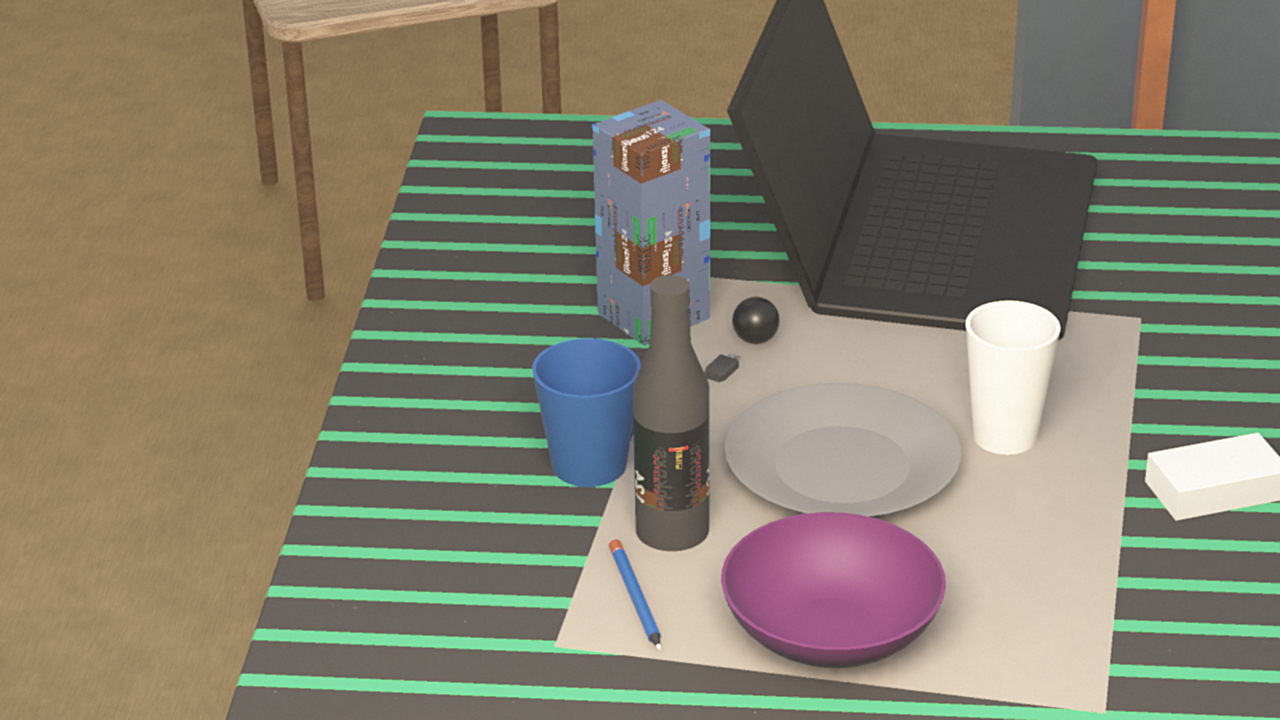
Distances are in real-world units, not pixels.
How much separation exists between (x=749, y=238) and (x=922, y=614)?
0.620 metres

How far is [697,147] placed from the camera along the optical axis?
2.291m

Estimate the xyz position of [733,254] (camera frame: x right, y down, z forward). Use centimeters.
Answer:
(8.9, -10.0, 249.4)

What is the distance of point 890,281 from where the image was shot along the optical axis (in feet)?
7.950

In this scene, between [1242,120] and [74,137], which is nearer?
[1242,120]

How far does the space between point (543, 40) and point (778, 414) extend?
5.638 feet

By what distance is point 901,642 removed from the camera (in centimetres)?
193.4

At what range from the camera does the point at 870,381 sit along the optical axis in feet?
7.567

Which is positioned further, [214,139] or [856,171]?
[214,139]

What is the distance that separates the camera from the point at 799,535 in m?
2.059

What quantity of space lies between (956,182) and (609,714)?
846 mm

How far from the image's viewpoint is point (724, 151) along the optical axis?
8.750ft

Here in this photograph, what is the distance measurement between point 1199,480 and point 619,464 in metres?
0.473

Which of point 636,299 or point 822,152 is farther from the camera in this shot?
point 822,152

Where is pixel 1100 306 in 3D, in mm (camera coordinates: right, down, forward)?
(422, -49, 2406)

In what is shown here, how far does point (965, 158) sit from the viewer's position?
262.2 cm

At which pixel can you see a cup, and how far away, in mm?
[587, 408], 2122 mm

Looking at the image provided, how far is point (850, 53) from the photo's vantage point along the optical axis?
464.7 centimetres
